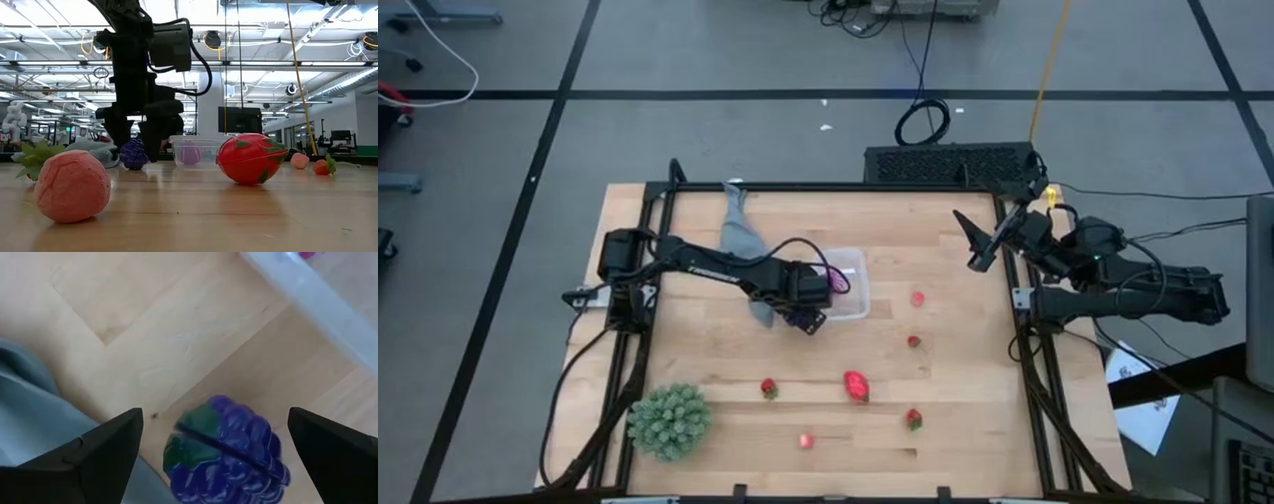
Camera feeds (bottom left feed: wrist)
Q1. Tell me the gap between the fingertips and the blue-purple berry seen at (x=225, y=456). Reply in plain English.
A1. 31 mm, roughly.

